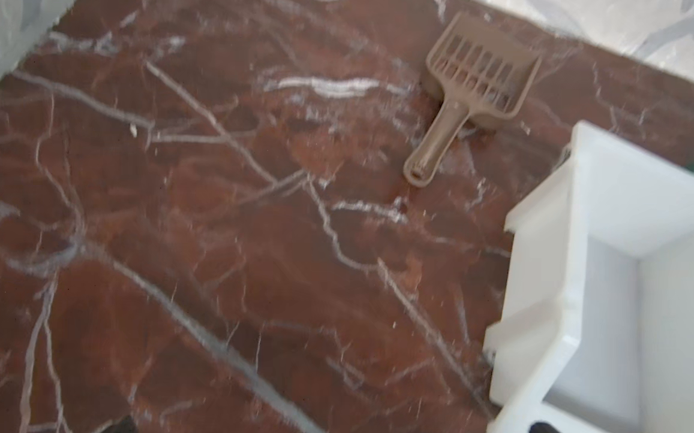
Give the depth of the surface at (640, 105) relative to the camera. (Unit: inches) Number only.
16.8
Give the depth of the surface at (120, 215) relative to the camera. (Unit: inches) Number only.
9.8
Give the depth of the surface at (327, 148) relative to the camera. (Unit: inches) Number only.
12.2
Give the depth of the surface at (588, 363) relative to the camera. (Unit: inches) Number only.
10.9
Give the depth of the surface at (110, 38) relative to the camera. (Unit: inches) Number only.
12.2
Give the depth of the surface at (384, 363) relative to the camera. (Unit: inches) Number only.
9.7
